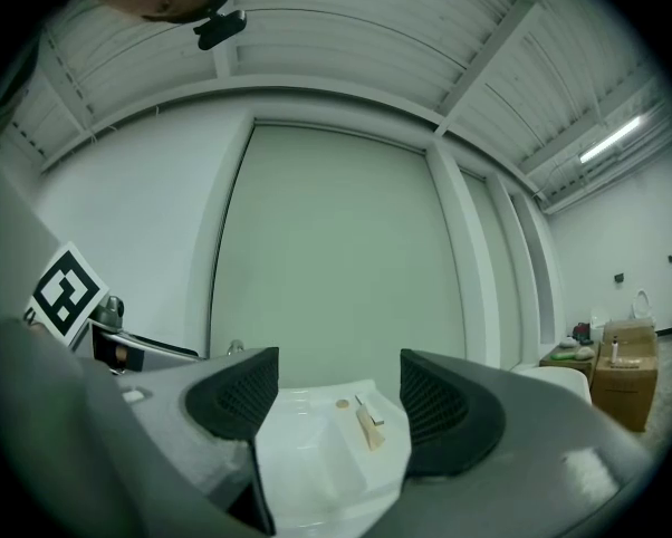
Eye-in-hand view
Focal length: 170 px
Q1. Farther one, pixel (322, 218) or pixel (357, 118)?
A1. Pixel (357, 118).

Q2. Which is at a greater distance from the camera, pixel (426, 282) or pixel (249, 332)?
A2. Pixel (426, 282).

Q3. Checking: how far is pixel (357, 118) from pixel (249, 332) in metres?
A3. Approx. 1.563 metres.

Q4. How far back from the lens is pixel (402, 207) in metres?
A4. Approx. 1.040 metres.

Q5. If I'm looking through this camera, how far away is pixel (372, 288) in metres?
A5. Approx. 0.848 metres.

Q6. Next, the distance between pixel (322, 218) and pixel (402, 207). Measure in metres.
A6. Approx. 0.554 metres.

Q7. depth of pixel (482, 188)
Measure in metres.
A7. Approx. 1.443 metres.

